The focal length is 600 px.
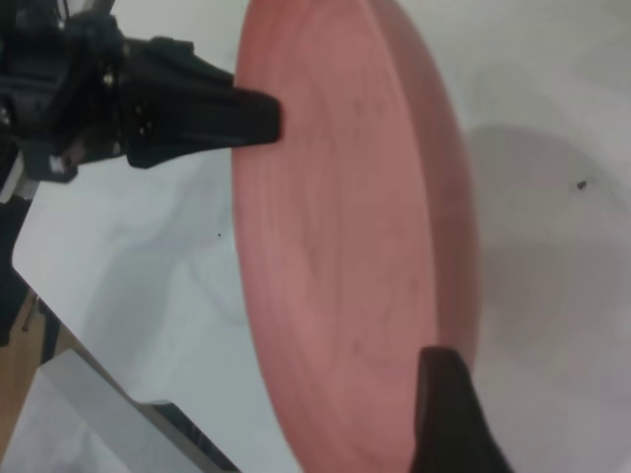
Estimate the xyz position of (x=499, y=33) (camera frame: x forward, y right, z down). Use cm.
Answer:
(34.6, 10.8, -12.0)

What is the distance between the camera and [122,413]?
3.541ft

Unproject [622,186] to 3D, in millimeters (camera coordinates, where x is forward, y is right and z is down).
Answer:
(278, 143, -25)

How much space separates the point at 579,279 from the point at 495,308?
0.043 m

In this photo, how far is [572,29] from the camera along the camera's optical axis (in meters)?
0.315

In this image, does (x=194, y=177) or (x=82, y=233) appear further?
(x=82, y=233)

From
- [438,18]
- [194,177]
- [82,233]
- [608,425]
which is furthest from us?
[82,233]

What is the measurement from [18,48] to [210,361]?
26.6 centimetres

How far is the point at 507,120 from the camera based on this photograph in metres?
0.328

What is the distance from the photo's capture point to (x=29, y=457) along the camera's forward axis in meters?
1.147

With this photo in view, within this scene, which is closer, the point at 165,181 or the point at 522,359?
the point at 522,359

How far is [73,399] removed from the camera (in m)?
1.087

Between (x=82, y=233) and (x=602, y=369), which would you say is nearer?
(x=602, y=369)

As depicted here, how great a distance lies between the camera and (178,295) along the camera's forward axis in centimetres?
49.9

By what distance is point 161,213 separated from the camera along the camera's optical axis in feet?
1.811

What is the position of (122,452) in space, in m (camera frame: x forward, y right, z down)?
(0.997, -0.309, 0.348)

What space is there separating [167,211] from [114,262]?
8.8 cm

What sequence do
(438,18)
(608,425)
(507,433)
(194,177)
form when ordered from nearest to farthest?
(608,425)
(507,433)
(438,18)
(194,177)

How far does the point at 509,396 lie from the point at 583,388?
0.035m

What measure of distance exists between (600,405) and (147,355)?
1.188ft

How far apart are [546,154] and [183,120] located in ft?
0.595

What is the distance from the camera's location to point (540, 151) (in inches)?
12.21

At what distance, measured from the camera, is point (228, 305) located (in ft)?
1.483
